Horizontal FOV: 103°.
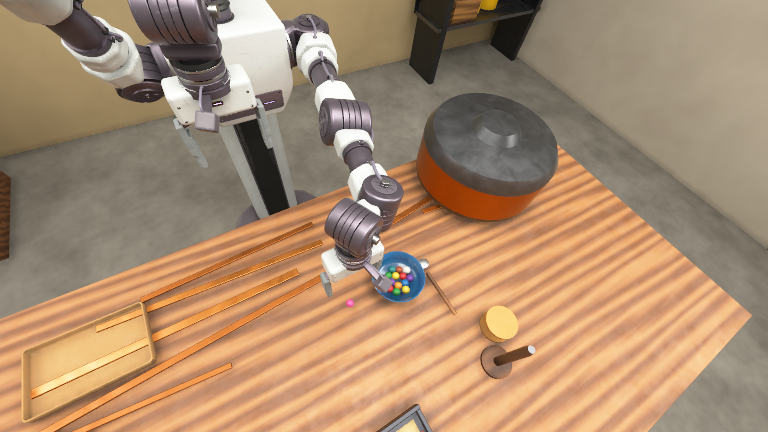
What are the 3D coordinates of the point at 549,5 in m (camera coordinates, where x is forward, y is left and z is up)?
(2.747, -1.486, 1.890)

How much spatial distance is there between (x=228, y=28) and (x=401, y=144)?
67.81 inches

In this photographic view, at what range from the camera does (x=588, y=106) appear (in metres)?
2.788

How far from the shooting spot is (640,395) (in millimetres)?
791

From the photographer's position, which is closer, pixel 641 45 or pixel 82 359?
pixel 82 359

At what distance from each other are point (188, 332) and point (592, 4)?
3.404 metres

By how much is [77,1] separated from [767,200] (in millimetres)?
3420

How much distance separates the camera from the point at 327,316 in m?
0.820

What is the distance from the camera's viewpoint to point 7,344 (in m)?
0.714

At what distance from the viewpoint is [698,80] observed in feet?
6.913

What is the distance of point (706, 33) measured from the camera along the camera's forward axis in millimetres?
1992

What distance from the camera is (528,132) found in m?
0.977

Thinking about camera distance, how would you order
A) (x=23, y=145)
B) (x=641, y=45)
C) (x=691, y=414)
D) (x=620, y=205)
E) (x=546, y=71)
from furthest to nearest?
(x=546, y=71) > (x=641, y=45) > (x=23, y=145) > (x=691, y=414) > (x=620, y=205)

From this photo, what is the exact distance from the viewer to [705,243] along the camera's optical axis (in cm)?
210.7

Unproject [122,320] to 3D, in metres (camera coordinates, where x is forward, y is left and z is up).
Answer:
(0.758, 0.648, -0.259)

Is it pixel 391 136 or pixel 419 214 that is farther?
pixel 391 136

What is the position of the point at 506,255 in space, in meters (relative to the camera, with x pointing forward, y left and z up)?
(0.976, -0.391, -0.126)

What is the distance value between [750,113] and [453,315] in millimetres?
2594

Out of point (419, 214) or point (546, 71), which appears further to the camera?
point (546, 71)

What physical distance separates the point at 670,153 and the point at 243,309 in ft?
10.329

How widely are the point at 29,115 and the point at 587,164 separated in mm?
3787

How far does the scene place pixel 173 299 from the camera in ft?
2.614

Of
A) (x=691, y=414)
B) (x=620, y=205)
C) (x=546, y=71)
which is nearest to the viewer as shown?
(x=620, y=205)
